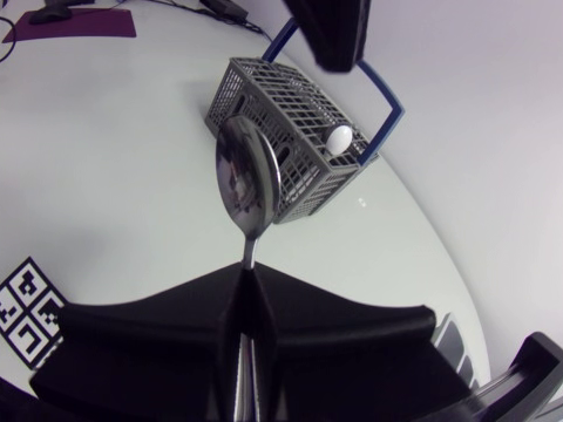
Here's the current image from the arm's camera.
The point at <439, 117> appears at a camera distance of 589 millimeters.
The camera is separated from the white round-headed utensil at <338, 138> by 286 millimeters.
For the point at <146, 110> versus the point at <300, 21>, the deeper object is the point at <146, 110>.
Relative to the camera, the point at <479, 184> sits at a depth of 552 millimeters.
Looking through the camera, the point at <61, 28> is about 345 millimeters away.
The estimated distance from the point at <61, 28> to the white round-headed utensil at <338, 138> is 664 millimeters.
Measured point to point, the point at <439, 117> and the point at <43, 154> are 816 millimeters apart.
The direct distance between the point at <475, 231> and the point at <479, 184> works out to 125 millimeters.
